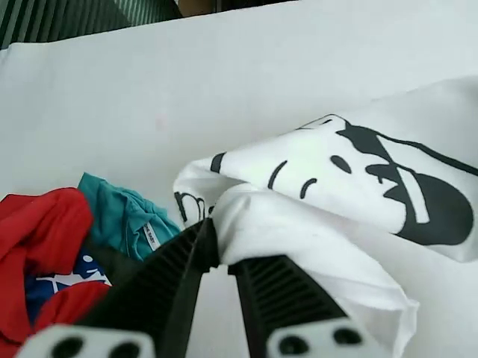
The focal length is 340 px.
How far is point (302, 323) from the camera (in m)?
0.08
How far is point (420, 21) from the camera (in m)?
0.37
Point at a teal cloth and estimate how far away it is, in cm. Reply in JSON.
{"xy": [122, 212], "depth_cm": 36.1}
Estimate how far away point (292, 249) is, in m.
0.12
